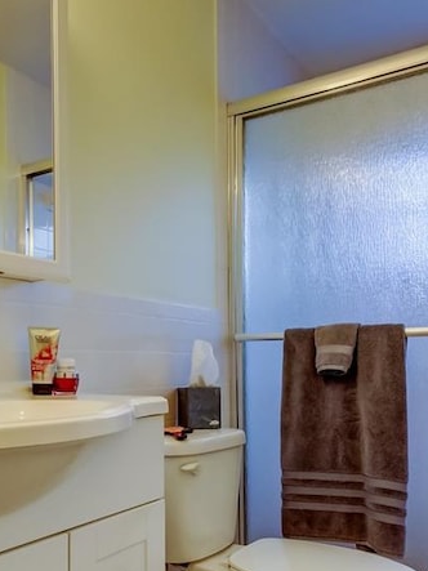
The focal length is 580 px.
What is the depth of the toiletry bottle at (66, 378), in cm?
121.2
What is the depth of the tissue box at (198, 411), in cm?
163.0
